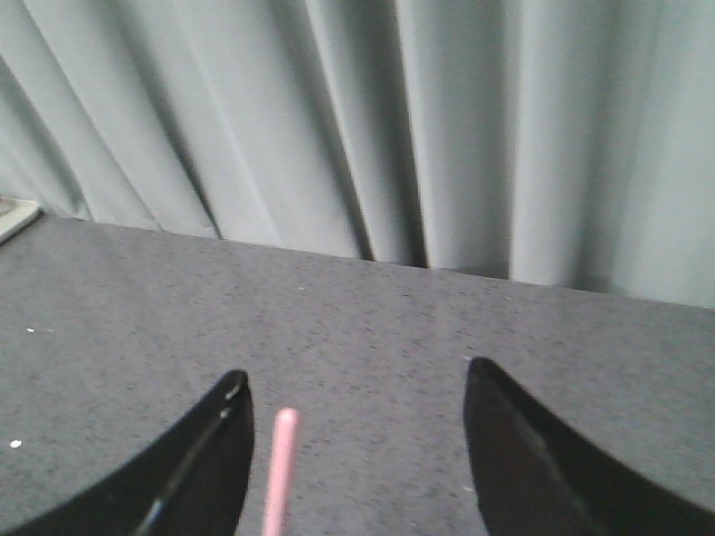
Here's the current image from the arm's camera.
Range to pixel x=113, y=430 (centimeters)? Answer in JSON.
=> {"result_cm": 47}
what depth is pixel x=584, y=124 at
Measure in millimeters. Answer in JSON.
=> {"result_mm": 414}
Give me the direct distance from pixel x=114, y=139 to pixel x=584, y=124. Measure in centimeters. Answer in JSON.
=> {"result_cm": 48}
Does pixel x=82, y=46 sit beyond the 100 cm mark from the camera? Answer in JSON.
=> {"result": false}
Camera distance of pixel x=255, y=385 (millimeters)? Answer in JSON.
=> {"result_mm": 482}
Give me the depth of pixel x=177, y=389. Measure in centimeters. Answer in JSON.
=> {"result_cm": 50}
